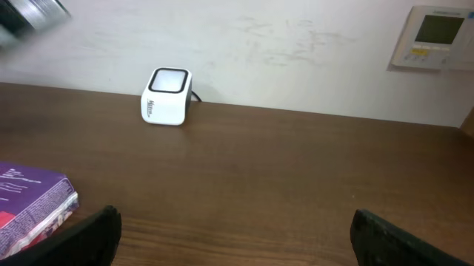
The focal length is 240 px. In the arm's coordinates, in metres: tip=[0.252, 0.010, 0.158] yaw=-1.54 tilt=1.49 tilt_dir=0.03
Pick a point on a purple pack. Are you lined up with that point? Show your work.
Purple pack: at (38, 194)
Going straight down, the gripper lands: below the picture
Gap right in the picture ~ -0.195 m
Gap up in the picture ~ 0.115 m
Picture right, in the arm's axes = (cos(yaw), sin(yaw)) = (cos(-1.54), sin(-1.54)) = (0.031, -1.000)
Picture up, in the arm's axes = (-sin(yaw), cos(yaw)) = (1.000, 0.031)
Move = gap right * picture right + gap up * picture up = -0.195 * (0.031, -1.000) + 0.115 * (1.000, 0.031) = (0.109, 0.199) m
New position = tip + move = (0.252, 0.010) + (0.109, 0.199) = (0.361, 0.209) m
Length of the move = sqrt(0.109**2 + 0.199**2) = 0.227 m
Lined up (within 0.02 m)? 0.227 >= 0.02, so no
